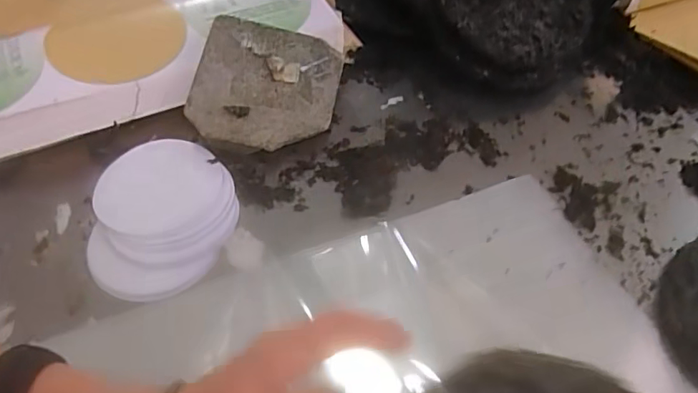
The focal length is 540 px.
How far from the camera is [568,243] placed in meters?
0.51

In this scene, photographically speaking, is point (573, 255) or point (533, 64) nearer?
point (573, 255)

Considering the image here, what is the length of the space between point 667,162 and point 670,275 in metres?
0.15

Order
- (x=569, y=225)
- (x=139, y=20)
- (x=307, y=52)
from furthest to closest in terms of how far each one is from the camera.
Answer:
1. (x=139, y=20)
2. (x=307, y=52)
3. (x=569, y=225)

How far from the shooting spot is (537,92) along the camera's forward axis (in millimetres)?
639

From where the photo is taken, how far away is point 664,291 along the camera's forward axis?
482mm

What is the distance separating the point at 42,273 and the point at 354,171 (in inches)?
12.19

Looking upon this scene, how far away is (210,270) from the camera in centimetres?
49.1

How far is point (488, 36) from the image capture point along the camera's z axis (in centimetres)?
60.0

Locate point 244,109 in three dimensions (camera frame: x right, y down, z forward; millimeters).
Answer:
(-108, -90, 553)

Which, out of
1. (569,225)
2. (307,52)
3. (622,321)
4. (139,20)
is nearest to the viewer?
(622,321)

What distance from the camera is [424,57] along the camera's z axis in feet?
2.07

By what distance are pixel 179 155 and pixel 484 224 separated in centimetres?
31.6

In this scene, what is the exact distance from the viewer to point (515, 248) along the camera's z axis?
0.51 m

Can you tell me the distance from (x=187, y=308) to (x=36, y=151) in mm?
245

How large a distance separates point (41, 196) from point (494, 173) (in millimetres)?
462

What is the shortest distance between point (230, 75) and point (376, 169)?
0.604ft

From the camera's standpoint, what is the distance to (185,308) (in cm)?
47.4

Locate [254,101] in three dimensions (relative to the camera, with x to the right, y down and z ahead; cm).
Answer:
(-9.9, -10.0, 56.1)

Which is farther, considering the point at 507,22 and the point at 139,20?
the point at 139,20

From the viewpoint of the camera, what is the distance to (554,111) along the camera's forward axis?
24.47 inches

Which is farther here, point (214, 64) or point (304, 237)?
point (214, 64)

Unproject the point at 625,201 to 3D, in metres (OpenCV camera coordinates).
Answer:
(0.280, 0.005, 0.545)
